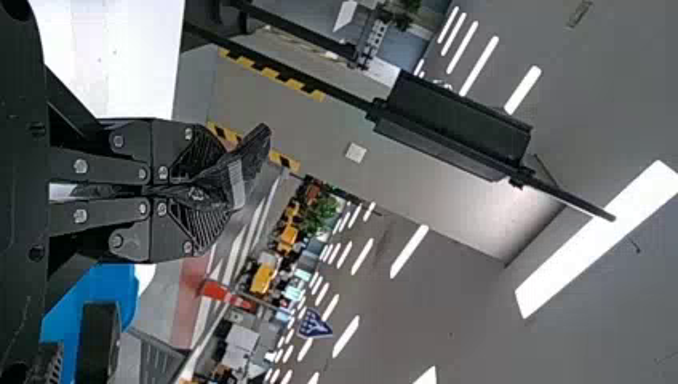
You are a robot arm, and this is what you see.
hey which is further back, point 437,330 or the blue sign near 315,324
blue sign near 315,324

hey which is further back, point 352,362 or point 568,111
point 352,362

hey which is further back, point 450,317 or point 272,74
point 450,317

hey which is further back, point 384,48 or point 422,285
point 384,48

Can you measure point 450,317 to the blue sign near 315,324 in m?
2.51

How far from point 422,285 is point 352,362 in m?
2.19

Quick check: how far is point 272,74 from point 437,330 in m?
2.88

